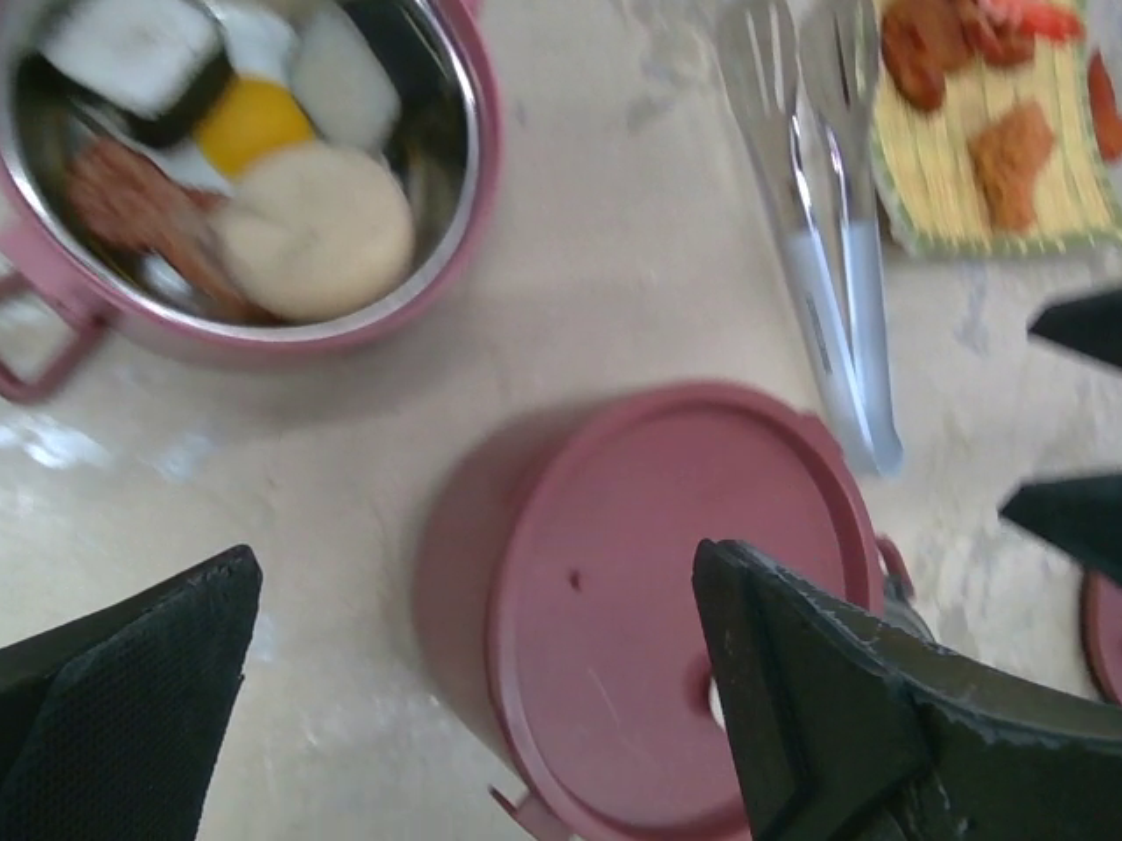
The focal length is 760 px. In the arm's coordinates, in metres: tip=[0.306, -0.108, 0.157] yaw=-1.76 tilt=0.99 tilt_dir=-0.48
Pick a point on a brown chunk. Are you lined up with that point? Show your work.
Brown chunk: pixel (1012, 148)
Where the gripper would land, going straight down: (344, 522)
Offset right in the image ≈ 0.351 m
Offset up in the image ≈ 0.205 m
Image right, in the arm's axes = (cos(yaw), sin(yaw)) = (cos(-1.76), sin(-1.76)) = (-0.188, -0.982)
Image up, in the arm's axes = (-sin(yaw), cos(yaw)) = (0.982, -0.188)
Move = offset right * image right + offset up * image up = 0.351 * (-0.188, -0.982) + 0.205 * (0.982, -0.188) = (0.135, -0.383) m
Target = tip + move = (0.306, -0.108) + (0.135, -0.383) = (0.441, -0.491) m
Length of the move = sqrt(0.135^2 + (-0.383)^2) = 0.406 m
Lined up (within 0.02 m)? 0.406 >= 0.02, so no
